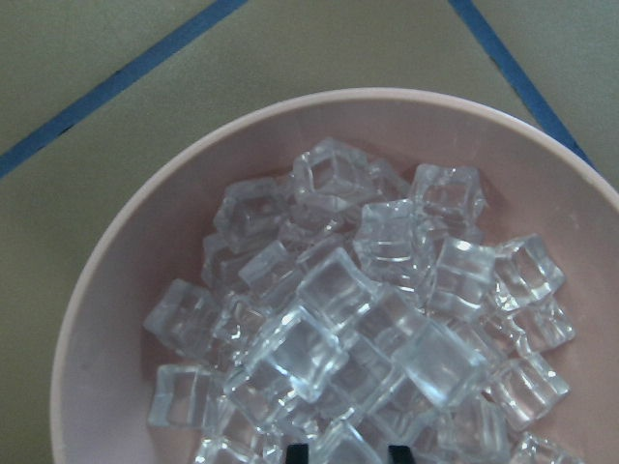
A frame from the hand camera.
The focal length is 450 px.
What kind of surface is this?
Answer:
Beige tiles with blue lines.
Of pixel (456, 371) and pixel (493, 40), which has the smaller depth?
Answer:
pixel (456, 371)
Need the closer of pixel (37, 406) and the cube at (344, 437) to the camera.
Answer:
cube at (344, 437)
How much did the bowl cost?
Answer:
Can't tell from a photo.
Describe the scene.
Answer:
A pale pink round container holds a pile of clear, ice-like cubes. It sits on a beige tiled surface with blue lines between the tiles. Two small dark tips, probably the gripper's, show at the bottom edge.
